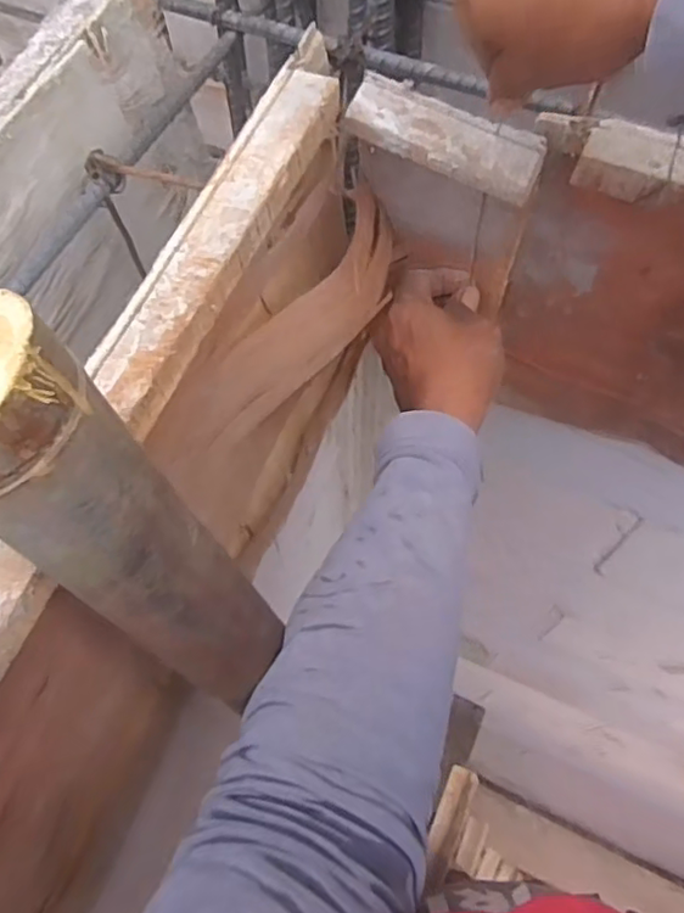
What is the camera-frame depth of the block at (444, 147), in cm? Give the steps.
Edge pixels: (351, 101), (538, 176)
True size parallel to the image plane ≈ 11.3 cm
Size in pixels = √((538 − 351)² + (176 − 101)²) = 201 px
Focal length ≈ 720 px
Distance from the camera = focal length × true size / size in pixels = 720 × 11.3 / 201 = 40.5 cm
